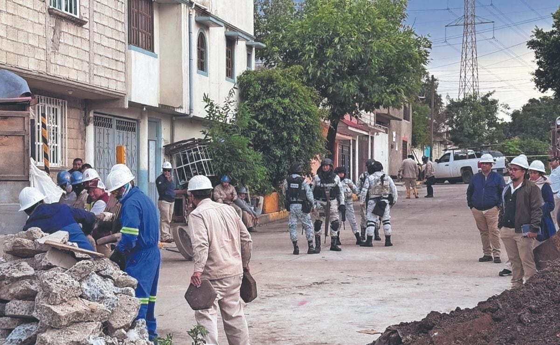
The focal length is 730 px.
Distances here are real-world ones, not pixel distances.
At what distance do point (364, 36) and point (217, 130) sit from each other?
7.94m

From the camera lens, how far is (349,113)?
90.1 ft

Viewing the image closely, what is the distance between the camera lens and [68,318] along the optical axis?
222 inches

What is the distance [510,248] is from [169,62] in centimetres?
1157

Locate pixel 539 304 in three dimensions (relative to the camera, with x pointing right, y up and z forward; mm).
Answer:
(2235, -1139, 6254)

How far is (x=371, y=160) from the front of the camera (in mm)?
15906

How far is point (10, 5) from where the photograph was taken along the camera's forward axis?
12.7 meters

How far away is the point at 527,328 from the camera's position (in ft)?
19.4

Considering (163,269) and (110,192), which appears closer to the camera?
(110,192)

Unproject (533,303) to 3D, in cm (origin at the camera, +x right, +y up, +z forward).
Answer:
(219, -114, 628)

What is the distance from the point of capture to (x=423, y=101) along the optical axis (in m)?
68.2

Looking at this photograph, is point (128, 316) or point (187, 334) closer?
point (128, 316)

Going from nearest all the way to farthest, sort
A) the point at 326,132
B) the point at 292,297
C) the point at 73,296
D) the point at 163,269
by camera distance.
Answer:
1. the point at 73,296
2. the point at 292,297
3. the point at 163,269
4. the point at 326,132

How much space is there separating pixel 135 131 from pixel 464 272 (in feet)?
32.3

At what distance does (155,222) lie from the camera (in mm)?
6965

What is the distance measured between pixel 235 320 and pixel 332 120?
69.0ft

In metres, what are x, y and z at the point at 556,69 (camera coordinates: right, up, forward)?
(9.70, 3.62, 25.42)

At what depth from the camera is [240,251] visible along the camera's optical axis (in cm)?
670

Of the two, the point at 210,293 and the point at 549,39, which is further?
the point at 549,39

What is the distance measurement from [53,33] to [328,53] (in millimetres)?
11985

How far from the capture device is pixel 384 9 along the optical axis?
26578 mm

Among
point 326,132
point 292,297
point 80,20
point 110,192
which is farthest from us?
point 326,132

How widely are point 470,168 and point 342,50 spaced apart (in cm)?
1822
